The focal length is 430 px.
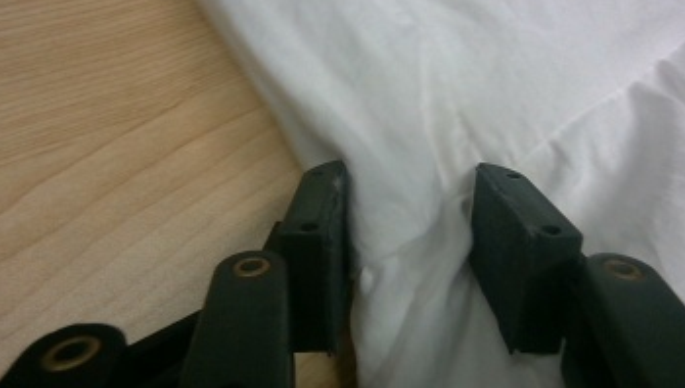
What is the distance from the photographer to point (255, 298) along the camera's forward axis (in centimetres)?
6.4

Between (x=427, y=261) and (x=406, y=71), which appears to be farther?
(x=406, y=71)

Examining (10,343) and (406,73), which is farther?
(406,73)

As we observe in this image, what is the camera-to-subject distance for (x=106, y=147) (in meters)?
0.121

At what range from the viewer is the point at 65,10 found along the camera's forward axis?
146 mm

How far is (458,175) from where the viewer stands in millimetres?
106

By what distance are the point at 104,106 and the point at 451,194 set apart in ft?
0.334

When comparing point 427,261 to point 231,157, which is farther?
point 231,157

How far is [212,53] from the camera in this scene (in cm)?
13.5

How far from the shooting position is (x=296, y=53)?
4.91 inches

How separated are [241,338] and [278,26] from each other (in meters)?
0.101

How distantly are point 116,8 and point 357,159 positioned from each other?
0.345 ft

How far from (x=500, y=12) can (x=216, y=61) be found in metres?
0.099

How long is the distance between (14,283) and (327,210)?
3.06 inches

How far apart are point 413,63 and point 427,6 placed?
0.031m

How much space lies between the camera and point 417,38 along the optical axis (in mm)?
132

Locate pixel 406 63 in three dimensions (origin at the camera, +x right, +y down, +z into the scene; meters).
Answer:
(0.019, -0.039, 0.125)

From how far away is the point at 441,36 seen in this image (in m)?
0.137

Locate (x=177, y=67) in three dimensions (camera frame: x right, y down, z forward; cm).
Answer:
(-5.2, -4.0, 13.6)

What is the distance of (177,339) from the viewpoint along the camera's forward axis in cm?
6.6

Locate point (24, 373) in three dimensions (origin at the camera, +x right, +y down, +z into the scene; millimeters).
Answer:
(-40, 23, 57)
